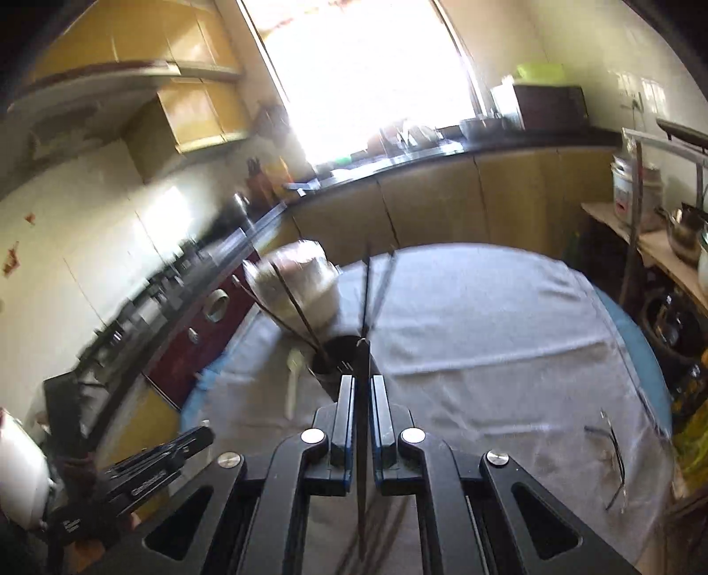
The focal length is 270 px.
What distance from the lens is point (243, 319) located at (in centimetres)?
78.7

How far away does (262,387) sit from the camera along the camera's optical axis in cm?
48.7

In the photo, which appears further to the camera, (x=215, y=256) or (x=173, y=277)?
(x=215, y=256)

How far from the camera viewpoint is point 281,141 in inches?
56.88

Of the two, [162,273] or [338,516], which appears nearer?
[338,516]

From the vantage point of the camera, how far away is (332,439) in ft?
0.255

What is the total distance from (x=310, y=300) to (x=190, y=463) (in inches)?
15.79

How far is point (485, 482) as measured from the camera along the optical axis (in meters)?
0.059

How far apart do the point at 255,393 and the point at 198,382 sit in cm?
22.7

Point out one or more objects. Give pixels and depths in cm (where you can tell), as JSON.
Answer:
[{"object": "loose spoon", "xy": [293, 381], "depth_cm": 47.1}, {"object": "white sleeve", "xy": [18, 469]}, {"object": "thin black chopstick", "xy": [363, 442]}, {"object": "black cup", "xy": [336, 361], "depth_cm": 36.7}]

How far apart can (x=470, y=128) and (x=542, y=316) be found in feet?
4.126

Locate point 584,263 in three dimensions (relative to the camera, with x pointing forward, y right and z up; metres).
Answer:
(0.984, 1.117, 0.237)

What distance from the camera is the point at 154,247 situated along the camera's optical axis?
39.41 inches

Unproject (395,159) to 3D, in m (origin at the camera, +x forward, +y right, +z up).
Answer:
(1.108, 0.169, 0.698)

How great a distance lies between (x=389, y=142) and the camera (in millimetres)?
1283

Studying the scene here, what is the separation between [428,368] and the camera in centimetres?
39.4

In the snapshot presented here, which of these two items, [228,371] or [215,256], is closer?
[228,371]

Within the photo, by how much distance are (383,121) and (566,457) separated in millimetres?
1690
